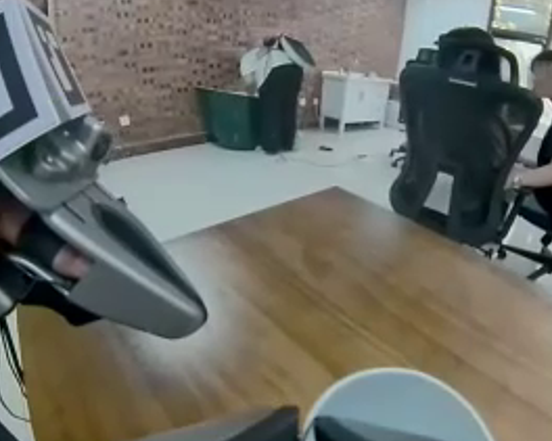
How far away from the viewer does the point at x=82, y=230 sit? Estimated at 13.6 centimetres.
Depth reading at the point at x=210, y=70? The point at x=210, y=70 sits about 327.1 centimetres away.
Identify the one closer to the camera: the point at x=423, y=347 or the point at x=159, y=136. It looks like the point at x=423, y=347 is nearer.
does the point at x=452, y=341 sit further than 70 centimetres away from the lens No.
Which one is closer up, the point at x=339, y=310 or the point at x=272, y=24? That would be the point at x=339, y=310.
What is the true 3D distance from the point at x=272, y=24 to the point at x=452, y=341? About 395.7 centimetres apart.
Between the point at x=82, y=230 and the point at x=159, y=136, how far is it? Looks like 346.8 centimetres.
